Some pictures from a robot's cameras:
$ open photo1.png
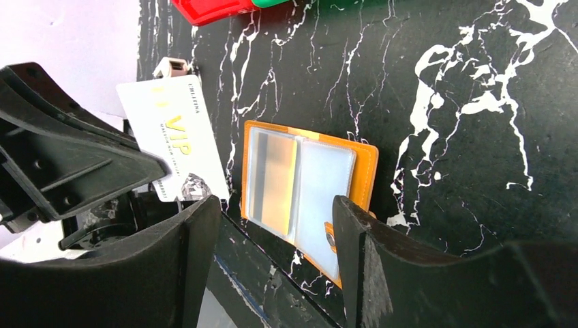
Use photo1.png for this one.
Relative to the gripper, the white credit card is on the left.
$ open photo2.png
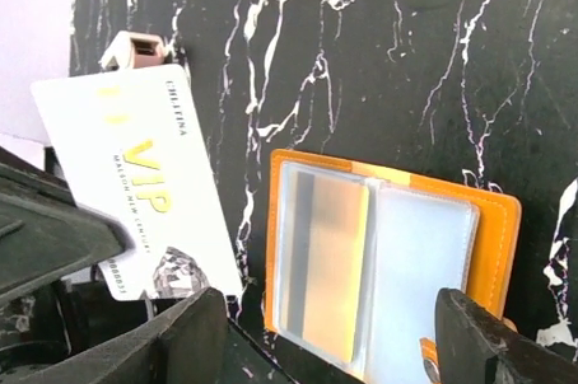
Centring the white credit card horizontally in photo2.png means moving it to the right.
